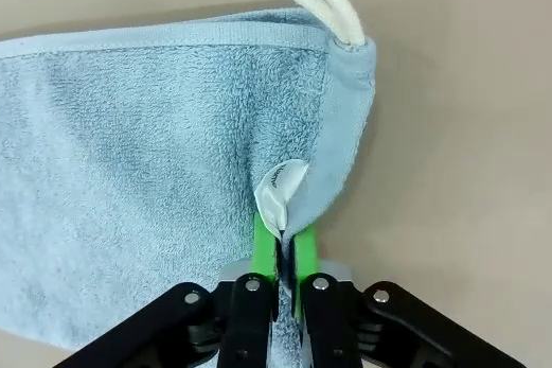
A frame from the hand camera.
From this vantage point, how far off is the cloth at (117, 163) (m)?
0.143

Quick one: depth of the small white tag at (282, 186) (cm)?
13.0

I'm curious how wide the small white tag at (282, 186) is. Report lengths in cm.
1.2

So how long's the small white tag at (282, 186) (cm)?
2.4

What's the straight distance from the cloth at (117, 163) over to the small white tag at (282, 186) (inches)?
2.6

